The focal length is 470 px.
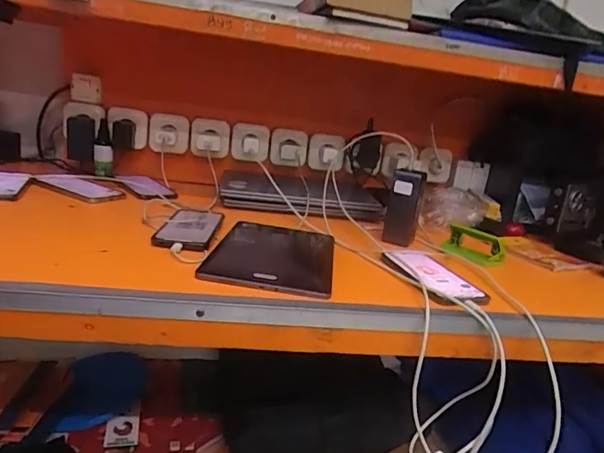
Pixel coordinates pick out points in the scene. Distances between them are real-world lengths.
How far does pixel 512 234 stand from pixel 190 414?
80.2 centimetres

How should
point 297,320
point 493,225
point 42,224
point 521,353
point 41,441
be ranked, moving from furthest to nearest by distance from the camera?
point 493,225, point 41,441, point 42,224, point 521,353, point 297,320

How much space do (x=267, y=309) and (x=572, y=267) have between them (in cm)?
61.3

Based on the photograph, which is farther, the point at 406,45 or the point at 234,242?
the point at 234,242

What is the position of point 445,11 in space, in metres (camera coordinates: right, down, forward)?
(0.356, -0.535, 1.162)

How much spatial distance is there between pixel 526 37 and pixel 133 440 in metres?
1.127

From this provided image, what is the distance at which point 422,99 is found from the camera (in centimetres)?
105.8

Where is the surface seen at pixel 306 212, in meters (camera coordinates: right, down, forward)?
(0.009, -0.028, 0.927)

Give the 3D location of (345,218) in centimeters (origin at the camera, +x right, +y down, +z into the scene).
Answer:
(8.8, -1.6, 95.4)

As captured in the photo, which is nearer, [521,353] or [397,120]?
[521,353]

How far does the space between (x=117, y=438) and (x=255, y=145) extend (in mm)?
686

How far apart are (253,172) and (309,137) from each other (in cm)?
15.6

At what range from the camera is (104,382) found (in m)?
1.116

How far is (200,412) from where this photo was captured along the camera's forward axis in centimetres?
104.5

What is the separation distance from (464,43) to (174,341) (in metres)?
0.723

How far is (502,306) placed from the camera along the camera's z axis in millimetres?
597

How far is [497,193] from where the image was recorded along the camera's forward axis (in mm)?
1221

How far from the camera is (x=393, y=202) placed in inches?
33.44

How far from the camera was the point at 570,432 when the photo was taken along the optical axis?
86.1 centimetres

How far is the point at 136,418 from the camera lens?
3.369ft

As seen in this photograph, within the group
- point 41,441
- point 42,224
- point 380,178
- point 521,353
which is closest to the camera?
point 521,353

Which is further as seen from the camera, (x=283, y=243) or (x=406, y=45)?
(x=283, y=243)

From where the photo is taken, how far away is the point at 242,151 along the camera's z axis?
1.034 meters
